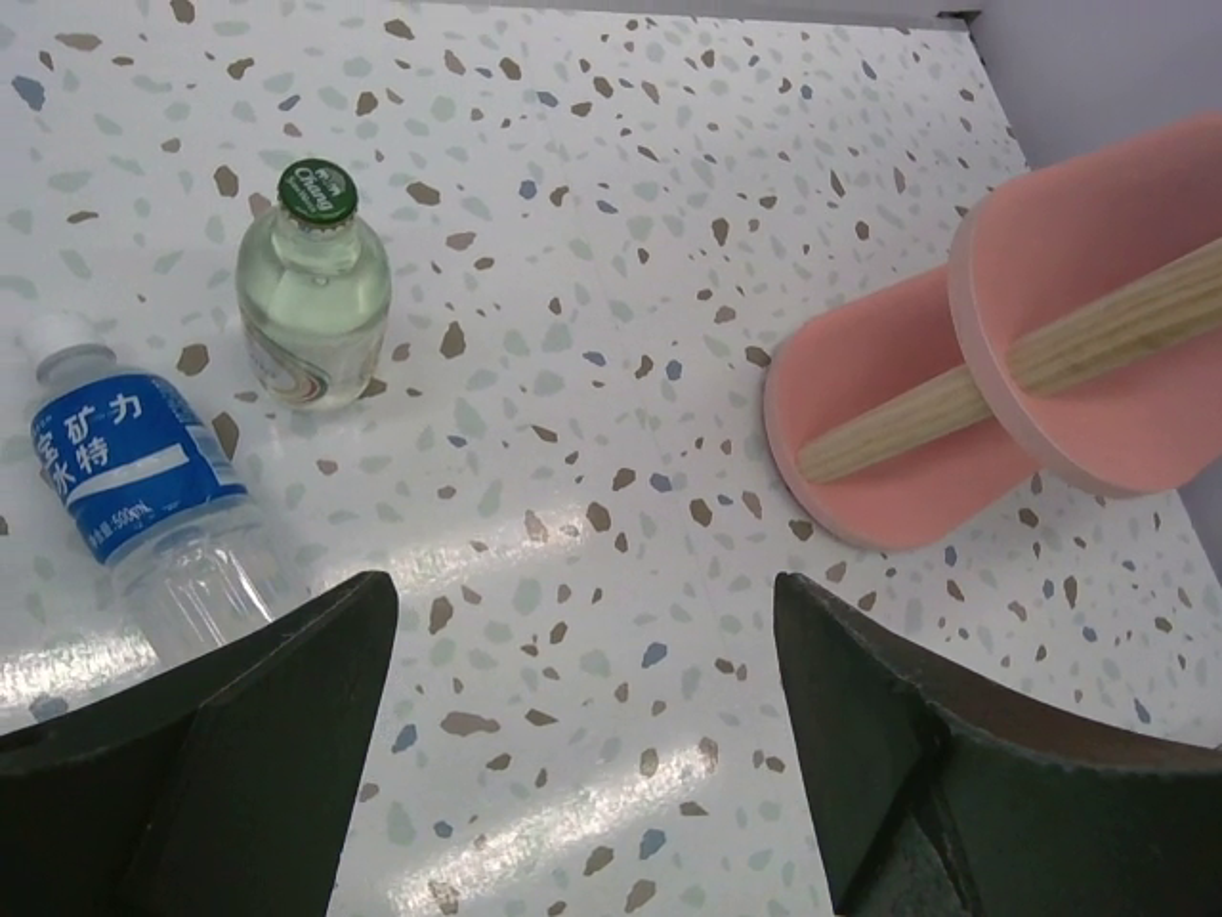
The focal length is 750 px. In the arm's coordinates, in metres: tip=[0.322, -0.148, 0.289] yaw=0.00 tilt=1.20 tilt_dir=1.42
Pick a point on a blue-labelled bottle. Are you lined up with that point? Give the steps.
Blue-labelled bottle: pixel (134, 497)
Where the gripper would land, going straight down: (415, 670)
Error right in the picture ≈ -0.129 m
Error up in the picture ≈ 0.063 m
Picture right, in the arm's axes = (cos(yaw), sin(yaw)) = (cos(0.00), sin(0.00)) = (1.000, 0.000)
Picture up, in the arm's axes = (-sin(yaw), cos(yaw)) = (0.000, 1.000)
Move = error right × picture right + error up × picture up = -0.129 × (1.000, 0.000) + 0.063 × (0.000, 1.000) = (-0.129, 0.063) m
New position = tip + move = (0.322, -0.148) + (-0.129, 0.063) = (0.193, -0.085) m
Distance to move = √((-0.129)² + 0.063²) = 0.144 m
Lined up (within 0.02 m)? 0.144 ≥ 0.02, so no
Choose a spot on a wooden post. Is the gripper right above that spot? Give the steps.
Wooden post: pixel (1020, 371)
Where the gripper would land, going straight down: (415, 670)
Error right in the picture ≈ 0.236 m
Error up in the picture ≈ 0.124 m
Picture right, in the arm's axes = (cos(yaw), sin(yaw)) = (cos(0.00), sin(0.00)) = (1.000, 0.000)
Picture up, in the arm's axes = (-sin(yaw), cos(yaw)) = (0.000, 1.000)
Move = error right × picture right + error up × picture up = 0.236 × (1.000, 0.000) + 0.124 × (0.000, 1.000) = (0.236, 0.124) m
New position = tip + move = (0.322, -0.148) + (0.236, 0.124) = (0.558, -0.024) m
Distance to move = √(0.236² + 0.124²) = 0.267 m
Lined up (within 0.02 m)? 0.267 ≥ 0.02, so no
